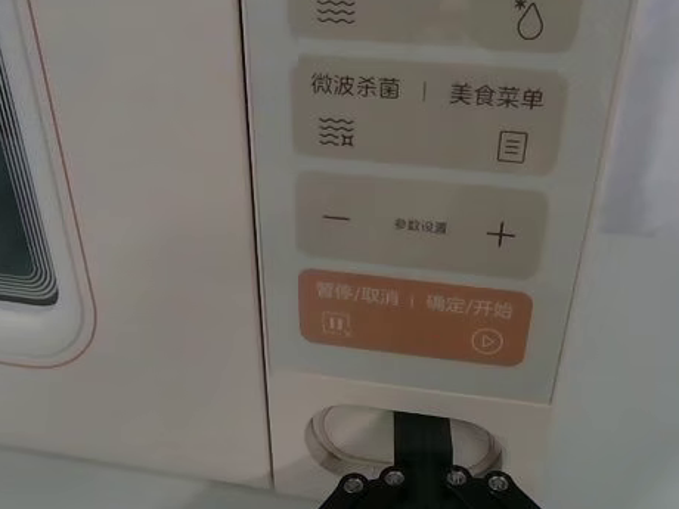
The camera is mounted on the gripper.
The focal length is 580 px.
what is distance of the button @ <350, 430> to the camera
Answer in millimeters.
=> Around 169mm
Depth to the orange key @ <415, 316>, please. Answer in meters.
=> Around 0.146m
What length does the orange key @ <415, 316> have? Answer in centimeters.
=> Around 5.8cm
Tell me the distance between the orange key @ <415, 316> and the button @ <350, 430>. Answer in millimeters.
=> Around 47mm
